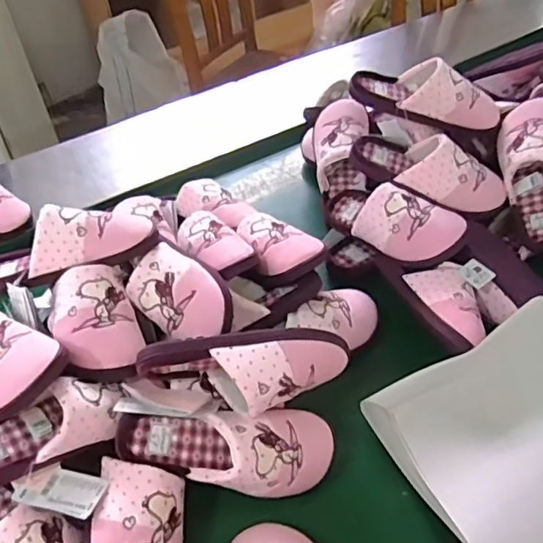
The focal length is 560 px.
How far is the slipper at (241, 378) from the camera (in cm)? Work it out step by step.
Edge pixels: (139, 376), (349, 352)
Actual span parallel to the image plane ≈ 23.3 cm
Span in the image = √((349 − 139)² + (376 − 352)²) = 211 px
Depth = focal length × actual span ÷ span in the image = 560 × 23.3 ÷ 211 = 61.8 cm
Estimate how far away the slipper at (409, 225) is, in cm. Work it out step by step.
Edge pixels: (362, 204), (460, 249)
Actual span parallel to the image plane ≈ 16.4 cm
Span in the image = √((460 − 362)² + (249 − 204)²) = 108 px
Depth = focal length × actual span ÷ span in the image = 560 × 16.4 ÷ 108 = 85.0 cm
